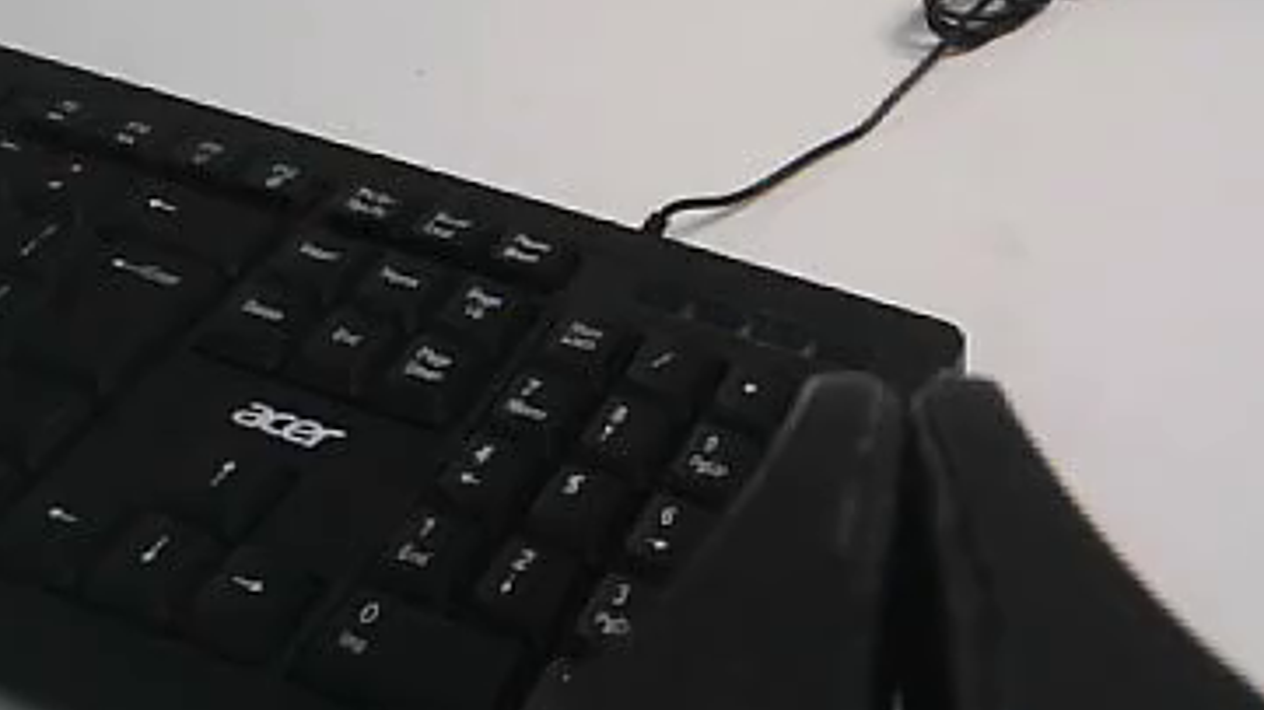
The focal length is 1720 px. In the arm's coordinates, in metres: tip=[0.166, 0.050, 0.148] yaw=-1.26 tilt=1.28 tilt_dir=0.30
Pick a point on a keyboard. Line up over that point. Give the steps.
Keyboard: pixel (253, 386)
Spot straight below the gripper: below the picture
Gap right in the picture ≈ -0.109 m
Gap up in the picture ≈ 0.160 m
Picture right, in the arm's axes = (cos(yaw), sin(yaw)) = (cos(-1.26), sin(-1.26)) = (0.306, -0.952)
Picture up, in the arm's axes = (-sin(yaw), cos(yaw)) = (0.952, 0.306)
Move = gap right × picture right + gap up × picture up = -0.109 × (0.306, -0.952) + 0.160 × (0.952, 0.306) = (0.119, 0.153) m
Target = tip + move = (0.166, 0.050) + (0.119, 0.153) = (0.285, 0.203) m
Length of the move = √(0.119² + 0.153²) = 0.194 m
Lined up before moving (within 0.02 m)? 0.194 ≥ 0.02, so no
